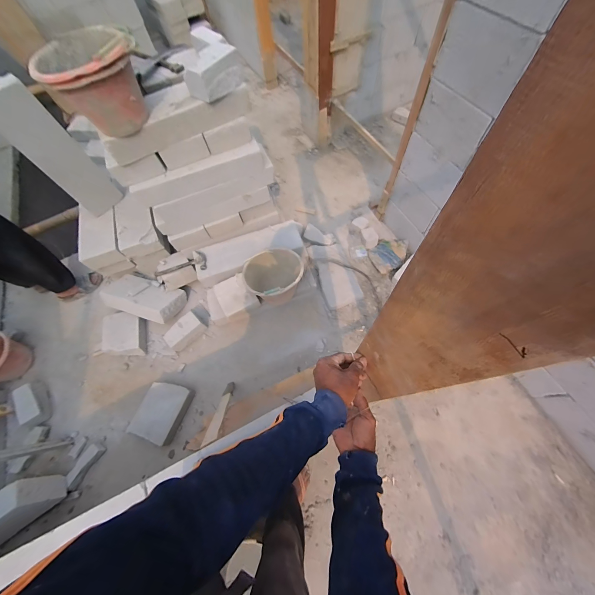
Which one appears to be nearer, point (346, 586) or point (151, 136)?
point (346, 586)

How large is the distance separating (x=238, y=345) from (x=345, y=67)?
1988mm

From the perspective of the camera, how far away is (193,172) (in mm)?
1173

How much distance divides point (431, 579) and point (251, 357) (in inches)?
47.34

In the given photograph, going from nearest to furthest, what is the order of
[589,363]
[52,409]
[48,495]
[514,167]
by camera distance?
1. [514,167]
2. [589,363]
3. [48,495]
4. [52,409]

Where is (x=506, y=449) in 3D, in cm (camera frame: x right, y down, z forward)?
(96.5, 70.6, 119.0)

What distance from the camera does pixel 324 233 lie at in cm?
172.9

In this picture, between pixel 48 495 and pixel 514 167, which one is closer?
pixel 514 167

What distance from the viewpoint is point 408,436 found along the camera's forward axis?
1206 mm

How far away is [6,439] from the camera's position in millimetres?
1359

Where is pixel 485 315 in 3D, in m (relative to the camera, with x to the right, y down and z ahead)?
(0.122, 0.011, 0.167)

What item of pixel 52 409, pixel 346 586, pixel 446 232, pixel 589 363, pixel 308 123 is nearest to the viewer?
pixel 446 232

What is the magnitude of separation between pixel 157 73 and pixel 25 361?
1.656 meters

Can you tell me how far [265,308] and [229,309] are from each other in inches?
8.10

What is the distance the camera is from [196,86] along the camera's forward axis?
995 millimetres

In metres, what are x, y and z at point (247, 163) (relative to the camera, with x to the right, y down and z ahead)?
(-0.241, -0.645, 1.236)

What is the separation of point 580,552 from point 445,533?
53.3 centimetres

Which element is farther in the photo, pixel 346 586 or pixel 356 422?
pixel 356 422

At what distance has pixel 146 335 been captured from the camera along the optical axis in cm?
151.9

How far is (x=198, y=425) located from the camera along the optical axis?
1303 mm

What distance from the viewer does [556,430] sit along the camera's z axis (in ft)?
3.921

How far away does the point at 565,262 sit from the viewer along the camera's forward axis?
0.112m

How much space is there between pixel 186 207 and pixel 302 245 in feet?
2.142
